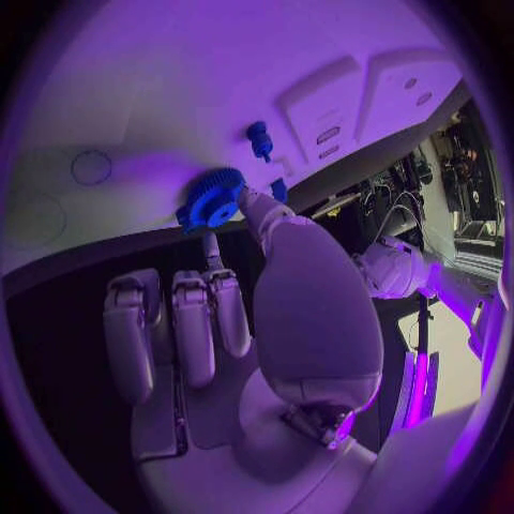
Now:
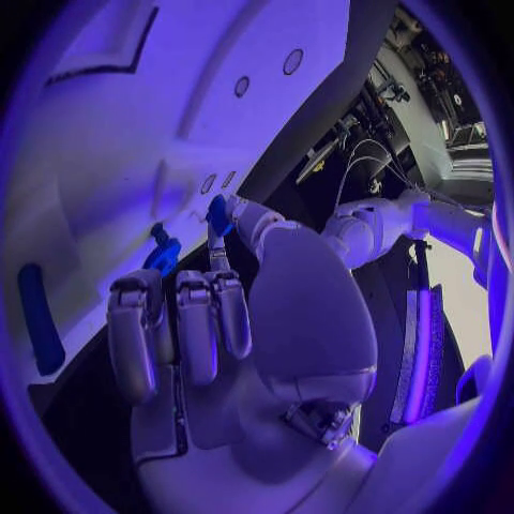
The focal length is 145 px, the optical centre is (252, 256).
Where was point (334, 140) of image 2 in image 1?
[356, 194]
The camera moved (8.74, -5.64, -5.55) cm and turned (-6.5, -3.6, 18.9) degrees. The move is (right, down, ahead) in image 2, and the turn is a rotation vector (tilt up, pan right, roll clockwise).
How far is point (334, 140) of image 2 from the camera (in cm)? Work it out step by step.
In image 1: (356, 194)
Lens distortion: too large to triangulate
Depth ≈ 111.5 cm
